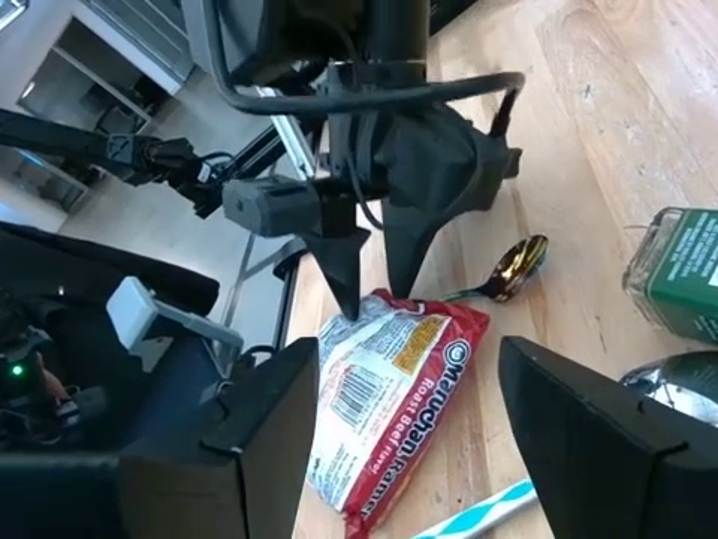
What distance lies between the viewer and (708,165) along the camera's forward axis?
0.791 feet

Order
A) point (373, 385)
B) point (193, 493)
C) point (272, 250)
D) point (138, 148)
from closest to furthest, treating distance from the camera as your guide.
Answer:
point (193, 493)
point (373, 385)
point (138, 148)
point (272, 250)

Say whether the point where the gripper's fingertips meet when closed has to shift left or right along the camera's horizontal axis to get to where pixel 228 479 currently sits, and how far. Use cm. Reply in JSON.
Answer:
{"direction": "left", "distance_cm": 2.6}

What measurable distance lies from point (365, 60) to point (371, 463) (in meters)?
0.203

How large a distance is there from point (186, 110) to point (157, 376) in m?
4.505

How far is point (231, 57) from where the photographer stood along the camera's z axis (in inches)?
7.86

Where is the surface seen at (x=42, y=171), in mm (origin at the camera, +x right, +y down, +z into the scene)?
(-3013, -933, 4572)

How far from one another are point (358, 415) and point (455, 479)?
0.060 m

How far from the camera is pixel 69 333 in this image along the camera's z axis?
1137 mm

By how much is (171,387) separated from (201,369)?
0.126 m

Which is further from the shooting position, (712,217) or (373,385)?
(373,385)

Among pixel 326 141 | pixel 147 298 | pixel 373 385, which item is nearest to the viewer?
pixel 373 385

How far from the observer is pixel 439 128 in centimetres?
23.5

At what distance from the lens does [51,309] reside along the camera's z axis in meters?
1.109

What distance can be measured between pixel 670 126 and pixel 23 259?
127.1 centimetres

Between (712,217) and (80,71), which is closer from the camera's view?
(712,217)

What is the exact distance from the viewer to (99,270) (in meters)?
1.181

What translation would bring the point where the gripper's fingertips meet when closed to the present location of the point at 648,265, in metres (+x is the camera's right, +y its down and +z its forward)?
(0.106, -0.021, 0.083)

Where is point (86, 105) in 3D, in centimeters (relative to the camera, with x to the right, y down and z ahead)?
(-282.7, -169.6, 497.7)

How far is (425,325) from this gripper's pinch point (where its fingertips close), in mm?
163

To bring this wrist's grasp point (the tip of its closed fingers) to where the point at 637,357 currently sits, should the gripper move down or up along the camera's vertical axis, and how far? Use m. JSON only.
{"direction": "down", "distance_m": 0.021}

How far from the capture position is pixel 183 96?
17.145 ft

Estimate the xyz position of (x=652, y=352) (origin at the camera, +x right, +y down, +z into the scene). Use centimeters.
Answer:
(13.1, 3.7, 21.3)

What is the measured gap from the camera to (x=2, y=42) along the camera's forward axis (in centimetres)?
463.7

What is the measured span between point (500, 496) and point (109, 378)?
4.014 feet

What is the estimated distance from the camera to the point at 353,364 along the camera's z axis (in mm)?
280

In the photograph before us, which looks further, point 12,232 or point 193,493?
point 12,232
